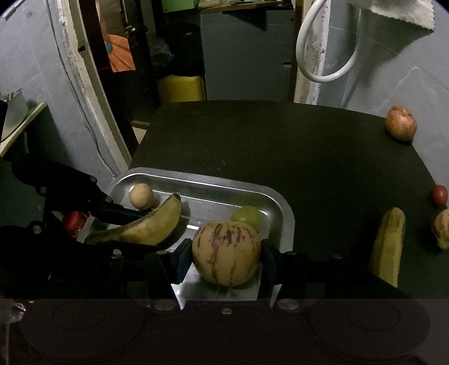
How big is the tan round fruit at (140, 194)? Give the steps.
Physical span ~ 2.8 cm
Opposite edges: (136, 184), (146, 209)
Span in pixels = sqrt((146 - 136)**2 + (209 - 184)**2) = 27 px
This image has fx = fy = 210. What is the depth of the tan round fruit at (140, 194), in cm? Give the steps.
Depth = focal length * physical span / span in pixels = 210 * 2.8 / 27 = 21.8 cm
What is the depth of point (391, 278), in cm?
12.5
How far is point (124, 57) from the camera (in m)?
1.106
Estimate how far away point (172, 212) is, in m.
0.188
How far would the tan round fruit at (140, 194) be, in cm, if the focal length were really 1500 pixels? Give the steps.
Depth = focal length * physical span / span in pixels = 1500 * 2.8 / 27 = 155.6 cm
